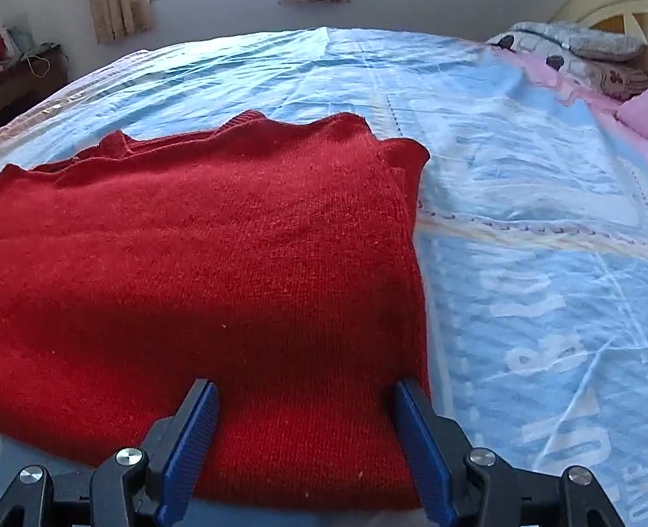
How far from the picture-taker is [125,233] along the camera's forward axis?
16.2cm

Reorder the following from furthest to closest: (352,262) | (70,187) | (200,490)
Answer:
(70,187)
(352,262)
(200,490)

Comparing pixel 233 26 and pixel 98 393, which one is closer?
pixel 98 393

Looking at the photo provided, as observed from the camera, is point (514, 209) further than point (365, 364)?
Yes

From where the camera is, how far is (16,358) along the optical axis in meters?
0.106

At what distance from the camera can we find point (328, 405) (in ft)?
0.341

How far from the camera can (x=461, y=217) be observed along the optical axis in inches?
7.96

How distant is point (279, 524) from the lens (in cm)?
8.6

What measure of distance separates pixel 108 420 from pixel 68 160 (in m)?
0.309

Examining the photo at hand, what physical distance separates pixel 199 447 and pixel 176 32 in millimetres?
2321

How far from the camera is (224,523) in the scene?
0.280 ft

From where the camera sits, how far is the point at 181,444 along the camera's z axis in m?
0.074

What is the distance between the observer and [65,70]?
167.2cm

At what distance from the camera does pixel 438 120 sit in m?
0.315

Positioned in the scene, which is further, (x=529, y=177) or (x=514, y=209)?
(x=529, y=177)

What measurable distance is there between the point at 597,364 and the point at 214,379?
16.1cm

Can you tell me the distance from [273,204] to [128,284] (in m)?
0.075

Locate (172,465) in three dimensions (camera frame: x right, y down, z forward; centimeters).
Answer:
(-3.4, 4.5, 6.6)

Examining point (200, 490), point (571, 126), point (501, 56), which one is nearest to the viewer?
point (200, 490)

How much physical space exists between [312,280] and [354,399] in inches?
1.66

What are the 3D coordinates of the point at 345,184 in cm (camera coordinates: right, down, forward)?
(1.0, -3.7, 16.4)

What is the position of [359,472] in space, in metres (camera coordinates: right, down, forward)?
(0.011, 0.060, 0.090)

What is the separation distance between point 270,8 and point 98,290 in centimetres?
209.8
